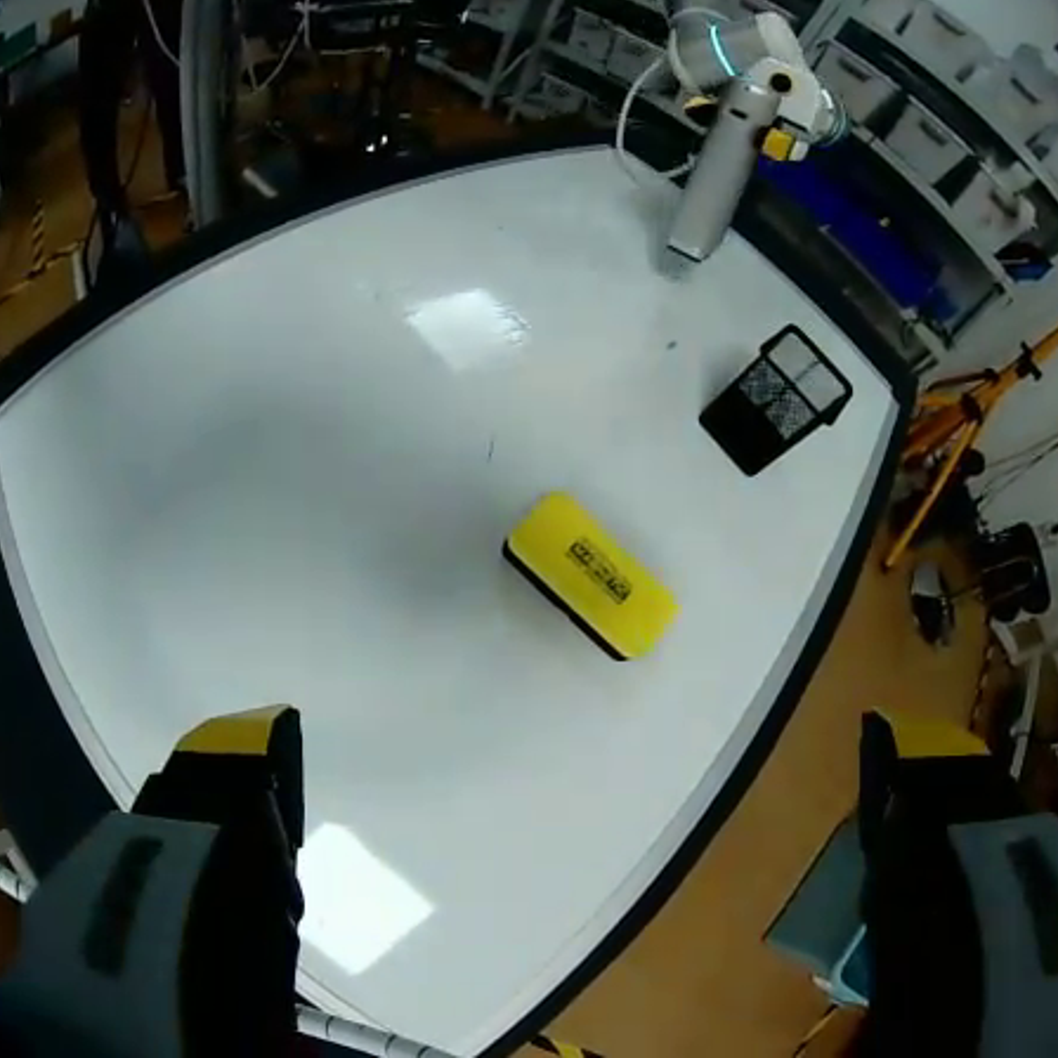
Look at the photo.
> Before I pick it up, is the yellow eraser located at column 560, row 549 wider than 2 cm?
Yes
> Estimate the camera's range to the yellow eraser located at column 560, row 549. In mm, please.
It's 296 mm away.
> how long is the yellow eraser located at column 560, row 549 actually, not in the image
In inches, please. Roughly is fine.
Approximately 4 in.
